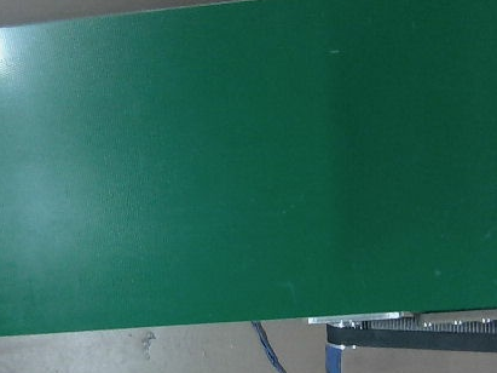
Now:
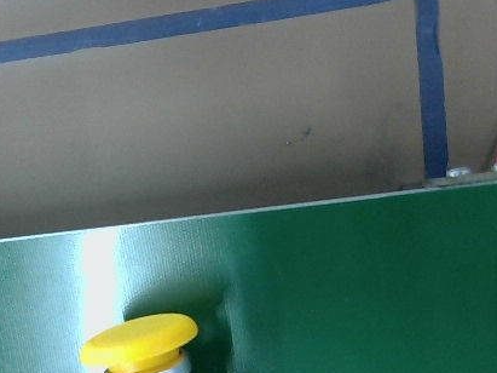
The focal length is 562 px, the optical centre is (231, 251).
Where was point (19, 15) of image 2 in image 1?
out of view
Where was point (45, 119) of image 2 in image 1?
out of view
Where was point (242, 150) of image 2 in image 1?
out of view
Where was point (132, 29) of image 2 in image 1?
out of view
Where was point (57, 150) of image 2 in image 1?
out of view
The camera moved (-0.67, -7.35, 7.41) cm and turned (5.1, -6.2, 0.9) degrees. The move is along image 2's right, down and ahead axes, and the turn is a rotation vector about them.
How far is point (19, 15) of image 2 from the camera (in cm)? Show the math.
Same point in image 1: out of view, so can't triangulate
Depth by eye ≈ 27.5 cm
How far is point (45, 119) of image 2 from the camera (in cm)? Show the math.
Same point in image 1: out of view, so can't triangulate
Depth by eye ≈ 27.8 cm
